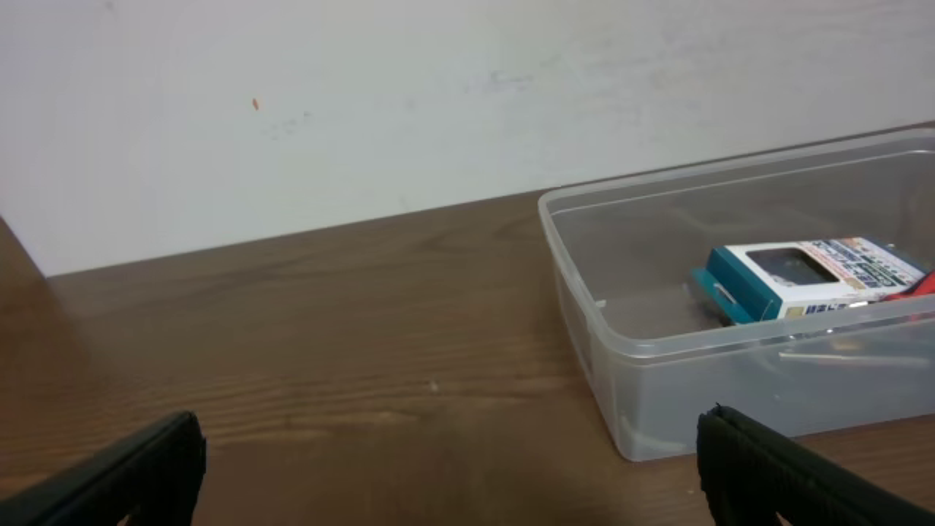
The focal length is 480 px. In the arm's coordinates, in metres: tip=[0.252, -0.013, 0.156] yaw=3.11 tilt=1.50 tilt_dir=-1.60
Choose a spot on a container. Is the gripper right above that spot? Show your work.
Container: pixel (823, 371)
Where the gripper would land: below the picture
Gap right in the picture: about 0.162 m
Gap up in the picture: about 0.108 m
Picture right, in the arm's axes = (cos(yaw), sin(yaw)) = (cos(3.11), sin(3.11)) = (-1.000, 0.032)
Picture up, in the arm's axes = (-sin(yaw), cos(yaw)) = (-0.032, -1.000)
Move = gap right * picture right + gap up * picture up = 0.162 * (-1.000, 0.032) + 0.108 * (-0.032, -1.000) = (-0.165, -0.103) m
Target = tip + move = (0.252, -0.013) + (-0.165, -0.103) = (0.087, -0.116) m
Length of the move = sqrt((-0.165)^2 + (-0.103)^2) = 0.195 m
Lined up (within 0.02 m)? 0.195 >= 0.02, so no
